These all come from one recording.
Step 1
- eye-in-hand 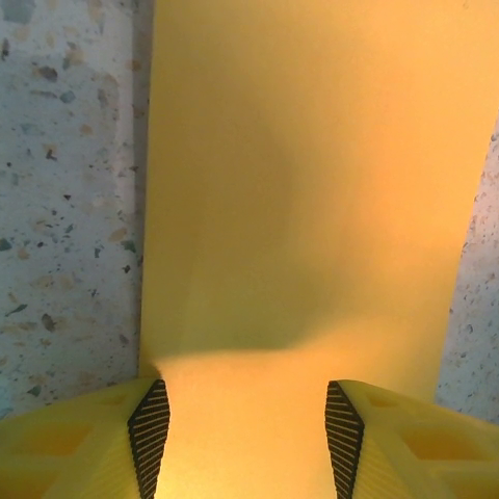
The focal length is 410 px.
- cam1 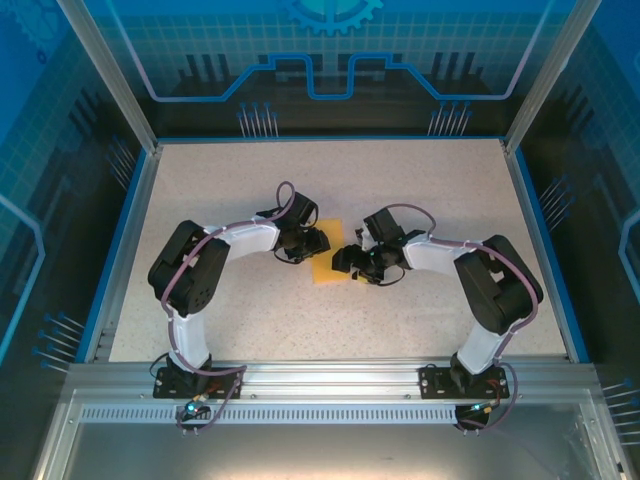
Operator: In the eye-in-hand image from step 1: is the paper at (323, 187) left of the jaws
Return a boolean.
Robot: false
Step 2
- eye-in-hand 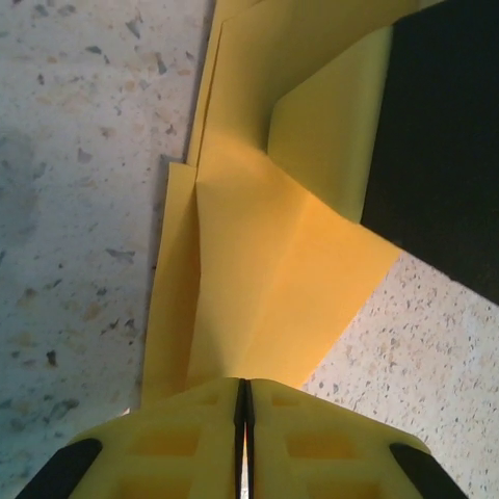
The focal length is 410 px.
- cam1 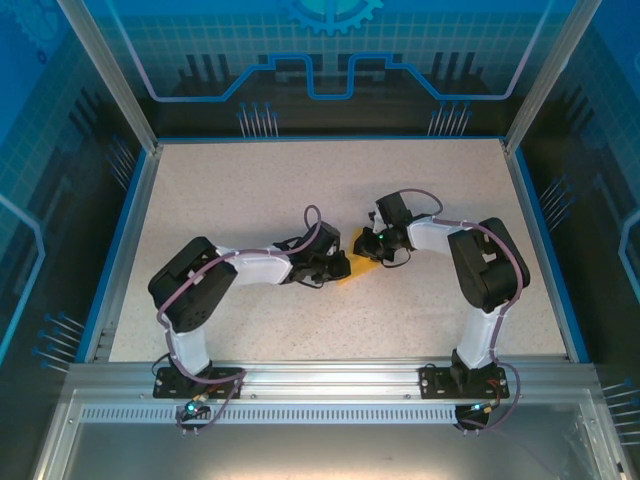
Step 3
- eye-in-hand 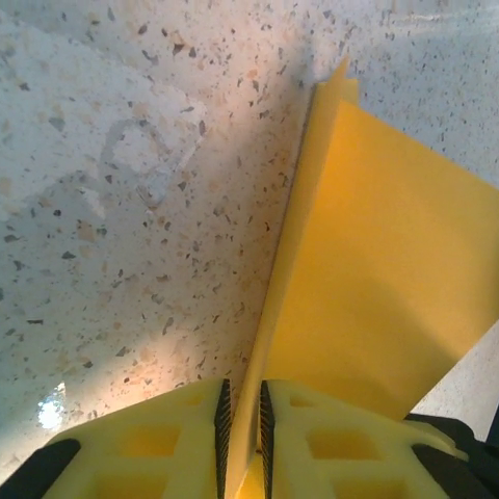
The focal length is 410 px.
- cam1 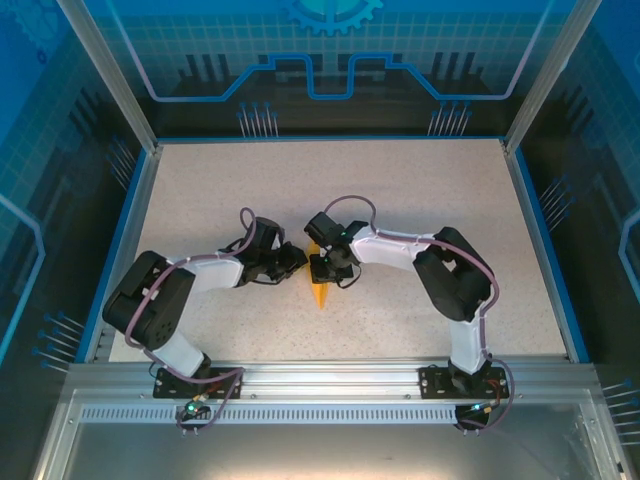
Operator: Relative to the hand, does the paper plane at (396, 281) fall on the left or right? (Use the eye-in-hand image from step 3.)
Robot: Going by the photo, right.
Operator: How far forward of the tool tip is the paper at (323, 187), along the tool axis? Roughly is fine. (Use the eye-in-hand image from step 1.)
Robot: Estimated 1 inch.
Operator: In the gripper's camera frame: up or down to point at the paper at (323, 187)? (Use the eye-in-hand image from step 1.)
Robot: The gripper should go up.
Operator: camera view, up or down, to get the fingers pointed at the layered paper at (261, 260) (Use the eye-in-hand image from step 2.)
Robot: Move the hand up.
